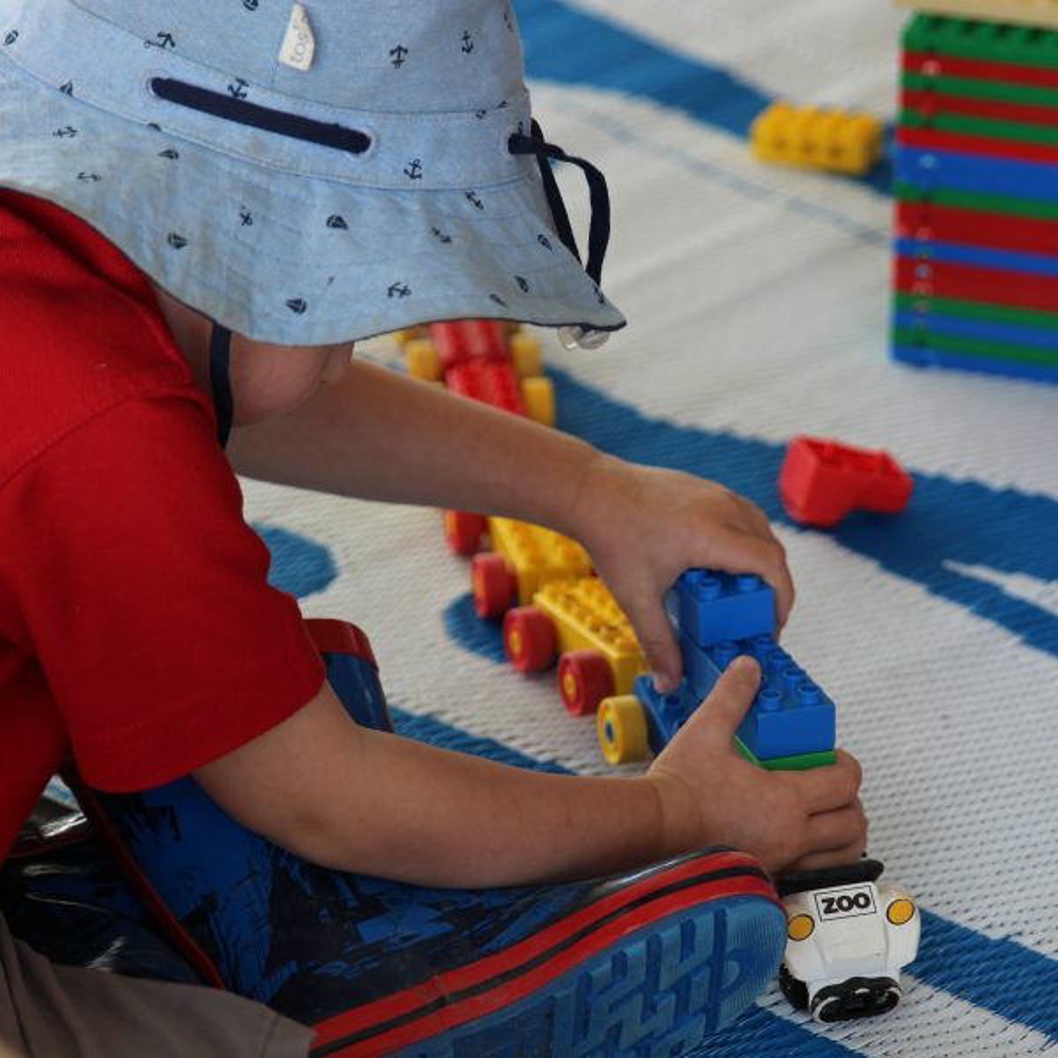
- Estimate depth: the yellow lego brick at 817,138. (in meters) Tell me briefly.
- Maybe 1.423 m.
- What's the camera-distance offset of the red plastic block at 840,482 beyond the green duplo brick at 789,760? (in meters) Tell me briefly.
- Estimated 0.210 m.
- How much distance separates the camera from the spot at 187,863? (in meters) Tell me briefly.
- Looks like 0.909 m.
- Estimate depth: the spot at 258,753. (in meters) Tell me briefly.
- 0.835 m or so.
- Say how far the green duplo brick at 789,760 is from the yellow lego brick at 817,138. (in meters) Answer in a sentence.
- They're about 0.558 m apart.
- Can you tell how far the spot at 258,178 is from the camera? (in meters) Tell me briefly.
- 0.824 m or so.
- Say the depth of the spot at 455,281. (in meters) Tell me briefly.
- Estimated at 0.826 m.
